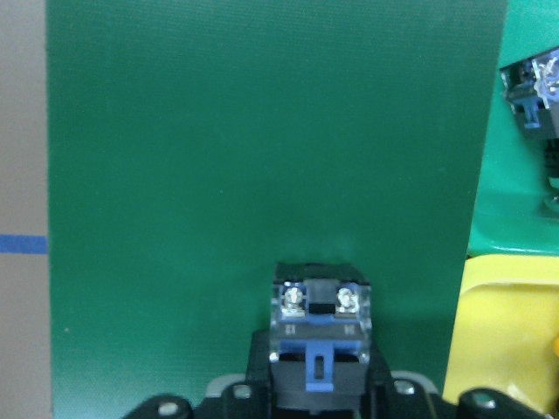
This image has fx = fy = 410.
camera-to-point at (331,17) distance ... 133 mm
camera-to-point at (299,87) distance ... 137 mm
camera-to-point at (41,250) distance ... 212 mm
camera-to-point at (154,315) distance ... 148 mm
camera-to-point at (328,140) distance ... 140 mm
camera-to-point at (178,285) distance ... 147 mm
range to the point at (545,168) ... 206 mm
